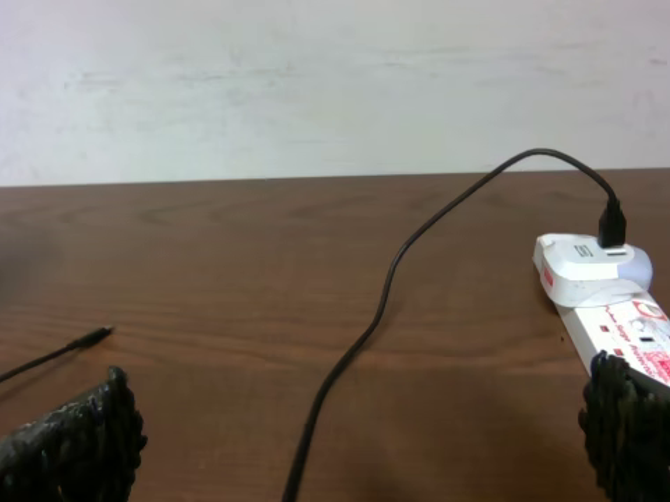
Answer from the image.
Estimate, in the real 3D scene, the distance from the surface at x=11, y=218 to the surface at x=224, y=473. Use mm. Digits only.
517
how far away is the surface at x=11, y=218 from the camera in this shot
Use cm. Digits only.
59.8
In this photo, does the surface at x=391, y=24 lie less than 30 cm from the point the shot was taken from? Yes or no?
no
